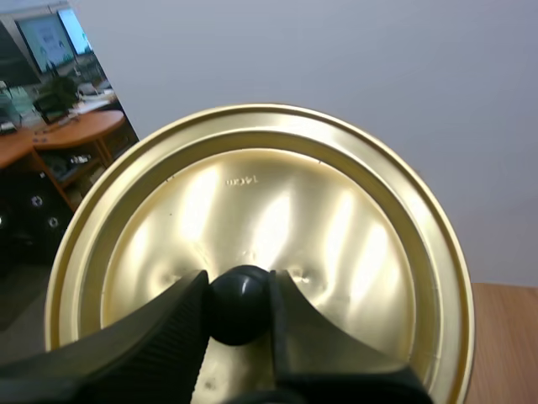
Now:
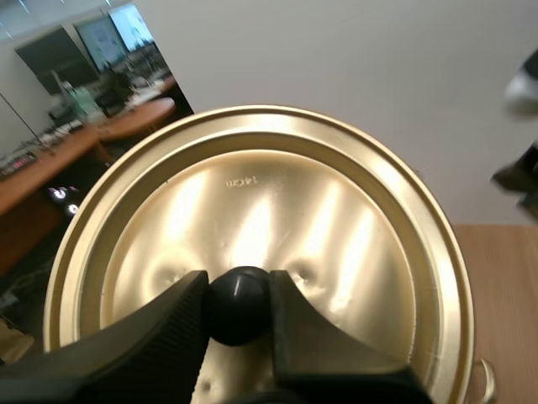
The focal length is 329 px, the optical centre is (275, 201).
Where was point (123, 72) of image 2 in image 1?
[69, 77]
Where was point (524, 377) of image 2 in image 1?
out of view
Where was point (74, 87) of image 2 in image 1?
[9, 87]
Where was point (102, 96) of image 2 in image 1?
[42, 99]
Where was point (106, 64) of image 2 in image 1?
[50, 65]
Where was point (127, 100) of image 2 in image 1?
[71, 107]
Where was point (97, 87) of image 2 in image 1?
[38, 90]
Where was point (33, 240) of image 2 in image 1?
out of view
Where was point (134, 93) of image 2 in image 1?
[79, 99]
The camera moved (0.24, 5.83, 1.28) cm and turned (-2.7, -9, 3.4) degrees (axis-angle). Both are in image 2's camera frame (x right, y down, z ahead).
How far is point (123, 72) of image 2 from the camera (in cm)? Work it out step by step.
Match in image 1: (69, 77)
Lens distortion: small
With the camera's turn undone = (69, 77) rotated by (2.7, 9, -3.4) degrees = (125, 80)
Shift in y = 80 - 72 = 8 px, too small to triangulate
Depth by eye ≈ 271.1 cm
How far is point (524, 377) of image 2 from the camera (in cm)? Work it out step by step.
Match in image 1: out of view, so can't triangulate
Depth by eye ≈ 38.3 cm
